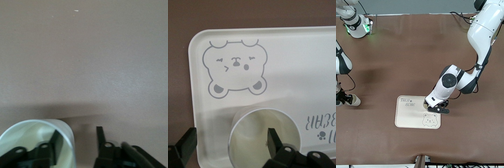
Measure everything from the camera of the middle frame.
| L/R offset from the gripper to the tray located at <302, 63> | right: 0.116 m |
| gripper advance needed to reach the white cup located at <264, 140> | 0.032 m |
| the tray located at <302, 63> along-axis offset from the fingertips | 0.074 m |
| the white cup located at <264, 140> left-right relation to gripper | right |
